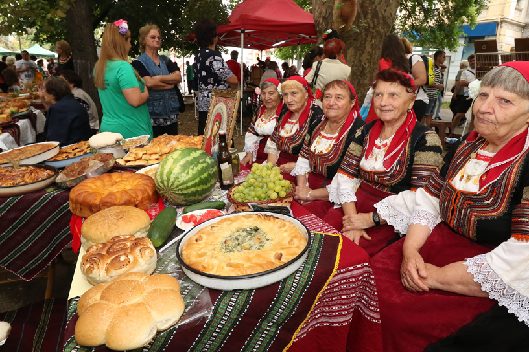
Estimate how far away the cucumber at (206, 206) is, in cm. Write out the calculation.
Edge pixels: (184, 208), (225, 204)
Real span ≈ 27.7 cm
Apparent span = √((225 - 184)² + (208 - 204)²) = 41 px
Focal length ≈ 320 px
Depth = focal length · real span / apparent span = 320 · 27.7 / 41 = 216.2 cm
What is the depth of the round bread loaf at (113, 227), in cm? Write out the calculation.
Edge pixels: (81, 234), (149, 216)
Real span ≈ 39.1 cm
Apparent span = √((149 - 81)² + (234 - 216)²) = 70 px
Depth = focal length · real span / apparent span = 320 · 39.1 / 70 = 178.7 cm
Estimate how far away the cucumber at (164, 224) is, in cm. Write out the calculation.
Edge pixels: (175, 208), (153, 245)
Real span ≈ 24.3 cm
Apparent span = √((175 - 153)² + (245 - 208)²) = 43 px
Depth = focal length · real span / apparent span = 320 · 24.3 / 43 = 180.8 cm
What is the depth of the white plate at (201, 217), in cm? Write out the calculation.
Edge pixels: (177, 227), (218, 209)
Real span ≈ 26.6 cm
Apparent span = √((218 - 177)² + (227 - 209)²) = 45 px
Depth = focal length · real span / apparent span = 320 · 26.6 / 45 = 189.2 cm
